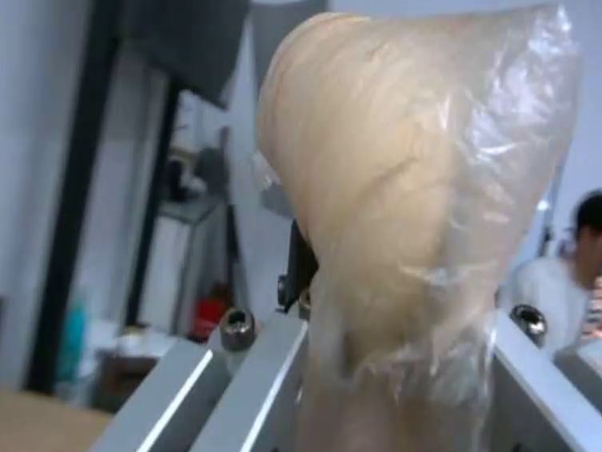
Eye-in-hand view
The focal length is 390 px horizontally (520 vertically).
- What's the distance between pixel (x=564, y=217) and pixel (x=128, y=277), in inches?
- Best guess: 116.8 in.
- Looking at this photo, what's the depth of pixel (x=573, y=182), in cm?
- Depth: 281.2 cm.
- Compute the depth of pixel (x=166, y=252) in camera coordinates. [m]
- Its depth is about 1.731 m.
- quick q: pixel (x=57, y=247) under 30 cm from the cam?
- nope
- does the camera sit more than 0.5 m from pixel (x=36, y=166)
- yep
